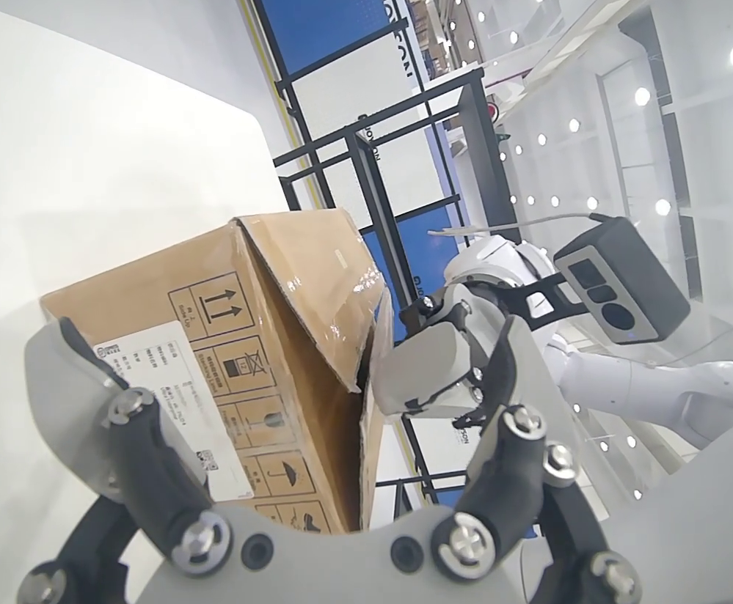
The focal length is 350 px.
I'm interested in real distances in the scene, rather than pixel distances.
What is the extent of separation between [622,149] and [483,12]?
246.5 cm

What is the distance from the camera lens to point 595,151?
4.68 m

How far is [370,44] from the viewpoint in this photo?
264.9 centimetres

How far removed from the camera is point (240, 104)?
2092 mm

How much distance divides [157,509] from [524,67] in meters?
5.78

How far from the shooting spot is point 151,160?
0.35m

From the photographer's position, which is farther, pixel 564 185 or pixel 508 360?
pixel 564 185

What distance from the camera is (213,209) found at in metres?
0.45

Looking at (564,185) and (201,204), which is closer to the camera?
(201,204)

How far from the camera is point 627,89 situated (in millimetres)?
4152

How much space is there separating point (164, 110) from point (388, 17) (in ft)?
9.52

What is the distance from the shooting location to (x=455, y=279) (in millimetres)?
310

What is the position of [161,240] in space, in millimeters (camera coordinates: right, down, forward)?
(-208, -63, 337)

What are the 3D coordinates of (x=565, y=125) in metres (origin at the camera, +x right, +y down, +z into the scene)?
(2.725, -2.418, 4.957)

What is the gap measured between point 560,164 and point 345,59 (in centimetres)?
382.1

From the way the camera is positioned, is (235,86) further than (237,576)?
Yes

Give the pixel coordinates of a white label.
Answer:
(179, 382)

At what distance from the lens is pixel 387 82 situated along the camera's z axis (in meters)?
2.73
